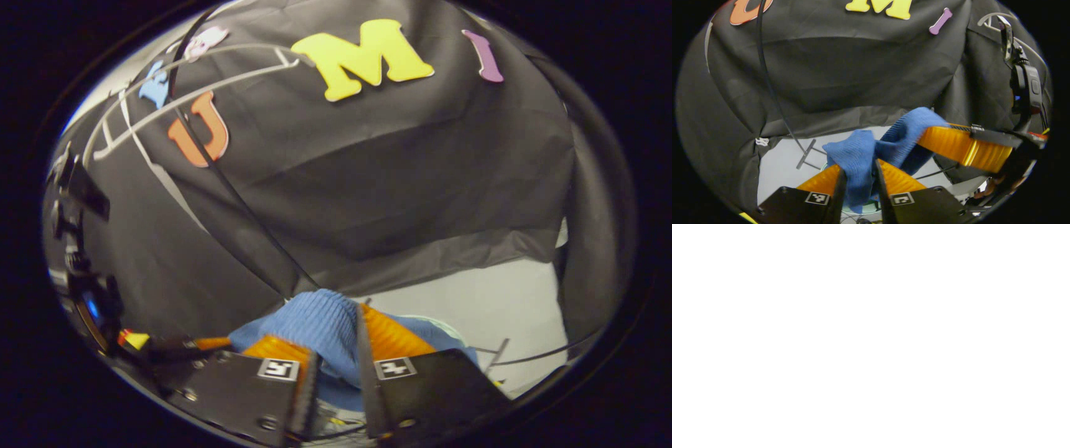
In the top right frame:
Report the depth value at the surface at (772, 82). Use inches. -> Approx. 18.4 in.
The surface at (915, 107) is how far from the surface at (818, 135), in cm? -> Approx. 76.7 cm.
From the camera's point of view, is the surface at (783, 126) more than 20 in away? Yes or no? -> Yes.
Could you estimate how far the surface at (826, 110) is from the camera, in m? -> Approx. 0.740 m.
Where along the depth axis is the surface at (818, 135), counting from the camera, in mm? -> Approx. 888 mm.
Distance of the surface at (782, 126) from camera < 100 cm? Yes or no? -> Yes.
